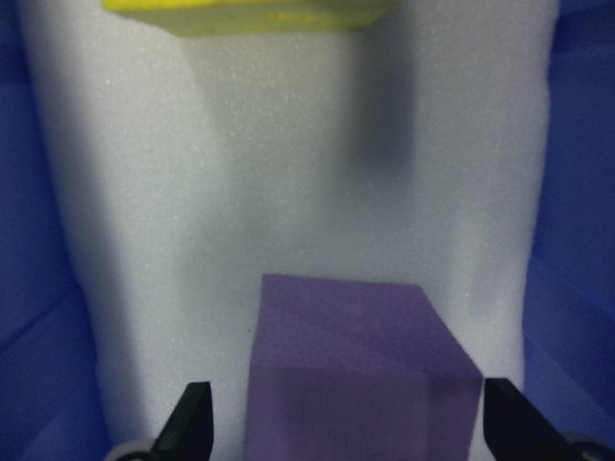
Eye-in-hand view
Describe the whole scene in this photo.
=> The view looks down into a blue-sided container with a pale, slightly textured bottom. A purple block sits near the bottom edge of the photo between dark gripper fingers. Part of a yellow object shows at the top.
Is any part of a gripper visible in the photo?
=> Yes, at the bottom.
What's the camera's distance to the white foam liner near (289,192)? Answer in inches.
=> Close to 6.4 inches.
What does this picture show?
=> It shows a close-up from a gripper's camera of a purple block and part of a yellow object on a pale surface between blue sides.
quick check: the surface at (565,16) or the surface at (532,369) closer to cam?
=> Pretty sure it's the surface at (565,16).
How far back from the lens is the surface at (233,104)? Answer in inches.
=> Maybe 6.0 inches.
